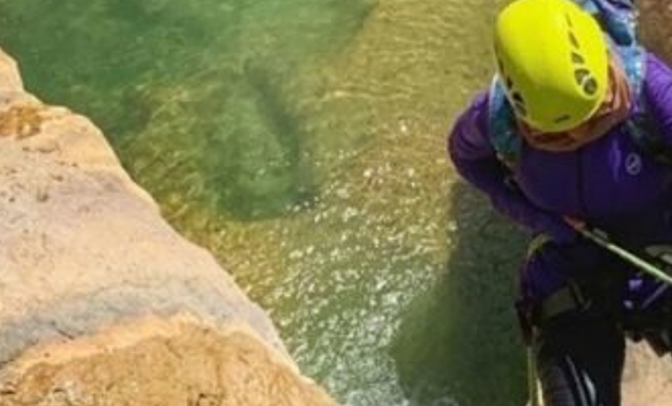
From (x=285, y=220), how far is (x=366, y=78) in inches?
38.0

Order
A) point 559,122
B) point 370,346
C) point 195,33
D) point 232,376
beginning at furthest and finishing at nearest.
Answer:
point 195,33 > point 370,346 > point 232,376 > point 559,122

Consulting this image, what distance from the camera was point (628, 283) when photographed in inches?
168

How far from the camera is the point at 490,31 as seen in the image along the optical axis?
788cm

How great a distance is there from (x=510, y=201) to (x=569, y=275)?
270 millimetres

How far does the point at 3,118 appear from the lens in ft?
22.4

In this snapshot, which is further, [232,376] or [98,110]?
[98,110]

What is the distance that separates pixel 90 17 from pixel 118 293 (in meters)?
2.72

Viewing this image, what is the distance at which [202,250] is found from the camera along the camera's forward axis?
6387mm

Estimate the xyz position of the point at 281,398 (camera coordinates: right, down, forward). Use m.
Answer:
(-0.21, 0.73, 5.70)

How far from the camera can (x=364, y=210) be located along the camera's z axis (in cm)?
712

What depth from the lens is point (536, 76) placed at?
3791 mm

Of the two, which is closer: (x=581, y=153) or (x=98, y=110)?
(x=581, y=153)

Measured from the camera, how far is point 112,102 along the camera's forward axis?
767 centimetres

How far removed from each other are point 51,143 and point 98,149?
0.21 m

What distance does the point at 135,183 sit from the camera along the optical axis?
22.5ft

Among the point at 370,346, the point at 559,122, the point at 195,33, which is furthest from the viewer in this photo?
the point at 195,33

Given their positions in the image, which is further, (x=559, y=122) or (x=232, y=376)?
(x=232, y=376)

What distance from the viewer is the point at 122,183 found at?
654cm

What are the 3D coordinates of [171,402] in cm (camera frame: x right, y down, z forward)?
(-59, 72, 547)

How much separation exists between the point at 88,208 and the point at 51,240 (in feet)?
1.21

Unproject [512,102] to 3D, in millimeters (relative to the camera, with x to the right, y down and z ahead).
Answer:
(460, -262, 3942)

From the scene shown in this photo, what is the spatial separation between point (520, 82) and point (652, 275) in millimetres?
689
